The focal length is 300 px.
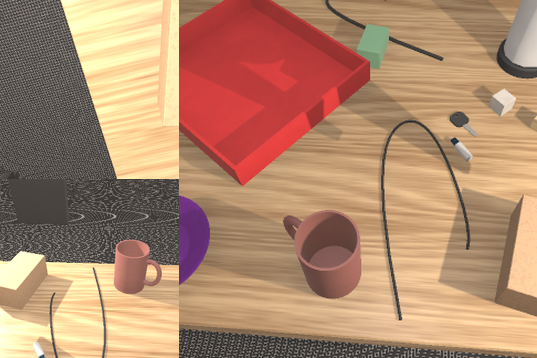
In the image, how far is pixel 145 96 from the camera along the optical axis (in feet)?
1.027

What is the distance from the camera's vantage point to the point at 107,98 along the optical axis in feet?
1.047

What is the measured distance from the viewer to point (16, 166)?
1109 millimetres

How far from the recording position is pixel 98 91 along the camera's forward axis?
31.8 cm

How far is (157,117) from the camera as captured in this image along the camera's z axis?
319mm
